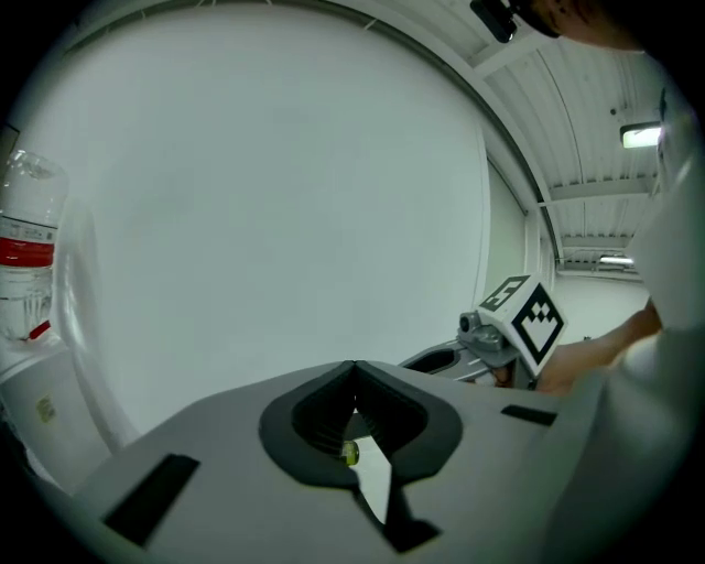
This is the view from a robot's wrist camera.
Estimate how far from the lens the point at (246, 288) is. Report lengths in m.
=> 0.371 m.
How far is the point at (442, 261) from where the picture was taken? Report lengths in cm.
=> 63.4 cm.
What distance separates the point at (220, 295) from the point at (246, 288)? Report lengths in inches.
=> 2.7 in.
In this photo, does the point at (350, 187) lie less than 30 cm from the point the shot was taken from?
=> No.
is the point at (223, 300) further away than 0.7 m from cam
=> No.
